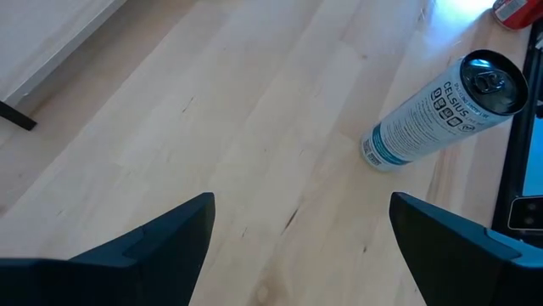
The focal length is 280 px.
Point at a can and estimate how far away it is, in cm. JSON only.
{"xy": [473, 97], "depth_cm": 19.1}
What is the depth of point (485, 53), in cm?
20.4
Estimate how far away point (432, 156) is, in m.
0.354
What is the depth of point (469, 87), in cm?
19.2
